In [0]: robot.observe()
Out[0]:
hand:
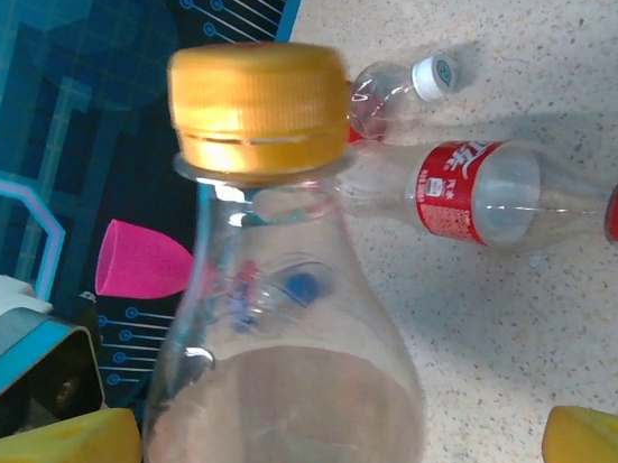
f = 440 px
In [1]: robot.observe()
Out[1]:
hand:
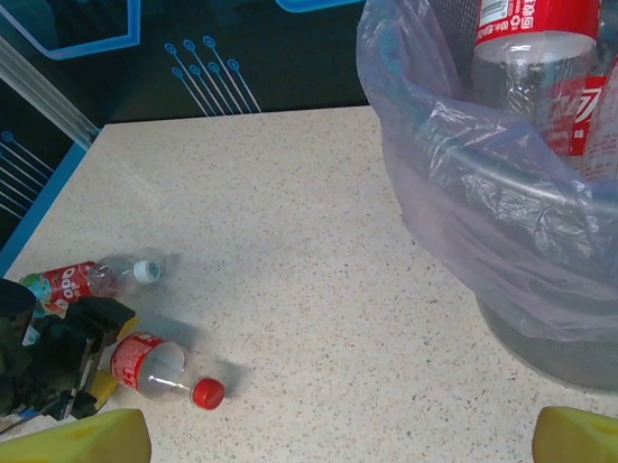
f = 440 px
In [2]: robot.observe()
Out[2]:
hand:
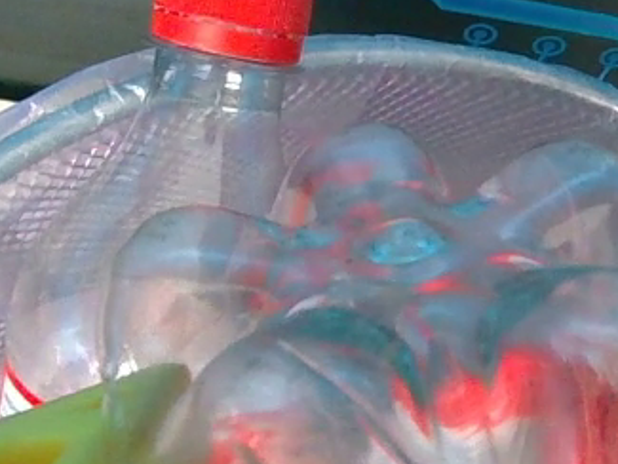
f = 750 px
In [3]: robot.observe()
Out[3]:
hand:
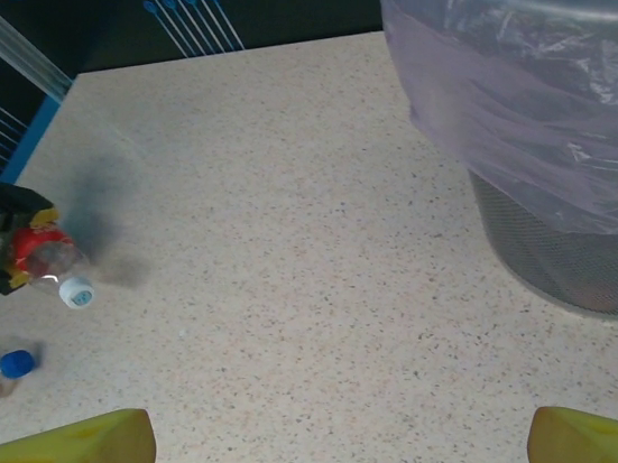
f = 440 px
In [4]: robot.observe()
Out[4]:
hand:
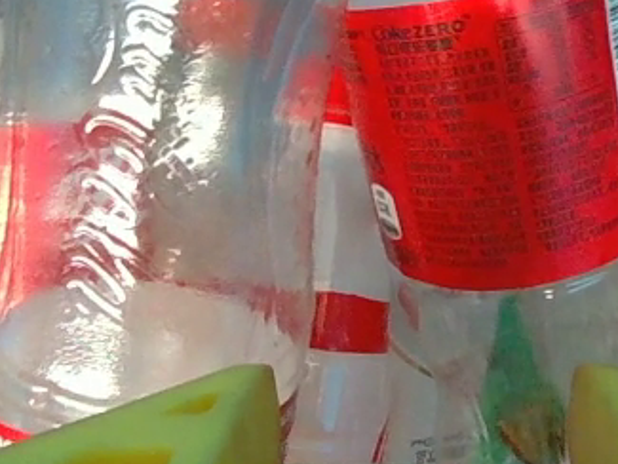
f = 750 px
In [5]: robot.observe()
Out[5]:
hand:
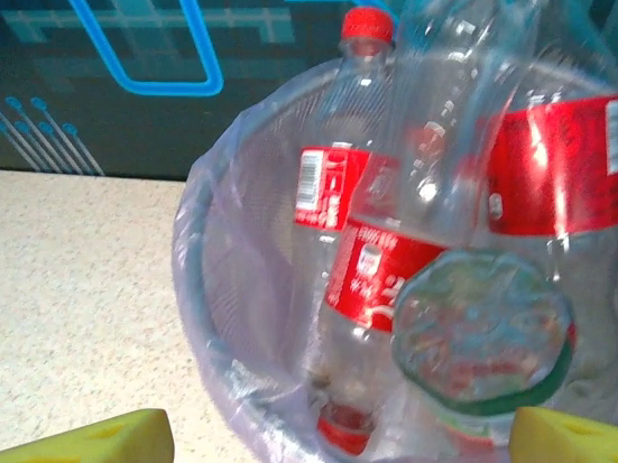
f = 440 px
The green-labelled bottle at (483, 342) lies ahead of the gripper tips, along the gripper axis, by 0.051 m.
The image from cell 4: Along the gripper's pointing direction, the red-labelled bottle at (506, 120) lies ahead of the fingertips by 0.066 m.
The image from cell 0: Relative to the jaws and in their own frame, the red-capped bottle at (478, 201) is 0.076 m to the right, 0.000 m up and 0.160 m forward.
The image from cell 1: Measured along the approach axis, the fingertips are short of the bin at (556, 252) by 0.062 m.
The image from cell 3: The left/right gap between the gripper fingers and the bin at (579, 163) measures 0.074 m to the right.
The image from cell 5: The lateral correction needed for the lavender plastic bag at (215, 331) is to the left.
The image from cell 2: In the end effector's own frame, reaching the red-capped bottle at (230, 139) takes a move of 0.039 m to the left, 0.003 m up and 0.066 m forward.
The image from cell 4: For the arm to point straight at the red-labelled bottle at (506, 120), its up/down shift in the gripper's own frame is 0.008 m up.
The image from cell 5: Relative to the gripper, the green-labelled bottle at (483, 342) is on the right.
